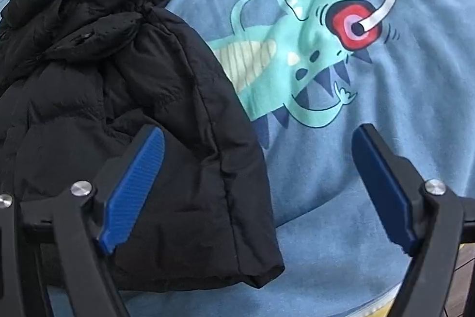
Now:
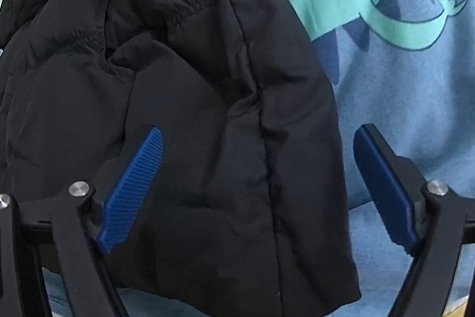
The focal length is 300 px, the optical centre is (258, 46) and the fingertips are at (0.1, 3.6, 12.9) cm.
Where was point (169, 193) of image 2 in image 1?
[168, 204]
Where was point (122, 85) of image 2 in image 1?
[121, 145]
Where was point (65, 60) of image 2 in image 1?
[72, 123]
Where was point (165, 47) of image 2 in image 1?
[153, 121]
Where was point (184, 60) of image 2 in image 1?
[168, 131]
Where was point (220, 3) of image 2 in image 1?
[193, 96]
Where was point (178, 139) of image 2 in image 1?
[167, 180]
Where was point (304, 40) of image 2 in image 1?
[246, 121]
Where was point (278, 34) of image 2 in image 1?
[230, 118]
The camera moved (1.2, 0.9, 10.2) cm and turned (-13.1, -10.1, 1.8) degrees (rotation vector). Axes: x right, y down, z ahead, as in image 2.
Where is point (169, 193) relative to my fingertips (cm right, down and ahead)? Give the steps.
In image 1: (168, 204)
Lens distortion: too large to triangulate
Estimated depth ≈ 10.6 cm
Right of the camera ≈ -3.6 cm
Down from the camera ≈ 5.9 cm
From the fingertips = (right, down, depth) - fingertips = (-3.6, 5.9, 10.6) - (0.1, 3.6, 12.9) = (-3.7, 2.3, -2.3) cm
Would closing now pinch that exact spot? maybe
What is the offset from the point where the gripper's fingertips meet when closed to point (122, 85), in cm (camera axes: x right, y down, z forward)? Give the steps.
In image 1: (121, 145)
Lens distortion: too large to triangulate
Estimated depth ≈ 18.8 cm
Right of the camera ≈ -9.3 cm
Down from the camera ≈ 2.6 cm
From the fingertips = (right, down, depth) - fingertips = (-9.3, 2.6, 18.8) - (0.1, 3.6, 12.9) = (-9.4, -1.0, 5.9) cm
Would closing now pinch that exact spot? no
